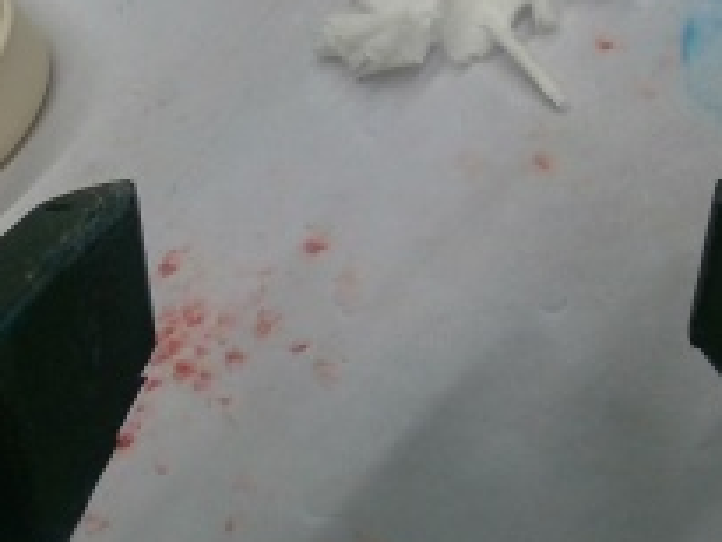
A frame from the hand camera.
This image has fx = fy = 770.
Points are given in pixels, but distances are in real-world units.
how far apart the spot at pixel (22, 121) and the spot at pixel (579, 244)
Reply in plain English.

approx 0.139 metres

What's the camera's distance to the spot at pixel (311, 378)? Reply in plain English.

The camera is 0.135 metres from the spot at pixel (311, 378).

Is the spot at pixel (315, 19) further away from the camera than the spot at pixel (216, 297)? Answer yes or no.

yes

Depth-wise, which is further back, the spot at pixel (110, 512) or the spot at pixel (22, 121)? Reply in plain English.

the spot at pixel (22, 121)

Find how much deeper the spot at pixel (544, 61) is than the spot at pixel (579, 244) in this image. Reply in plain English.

Roughly 0.022 metres farther from the camera.

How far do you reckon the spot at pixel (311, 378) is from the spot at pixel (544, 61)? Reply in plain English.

My estimate is 0.077 metres.

